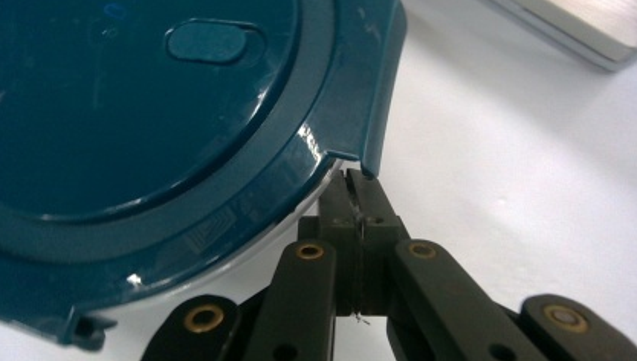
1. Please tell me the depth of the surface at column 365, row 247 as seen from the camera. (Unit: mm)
78 mm
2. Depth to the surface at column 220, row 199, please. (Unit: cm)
9.1 cm
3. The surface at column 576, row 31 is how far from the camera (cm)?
15.6 cm
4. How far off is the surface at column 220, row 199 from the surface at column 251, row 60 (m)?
0.043 m
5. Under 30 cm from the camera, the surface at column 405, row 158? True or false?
true
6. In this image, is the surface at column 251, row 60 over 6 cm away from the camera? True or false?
true
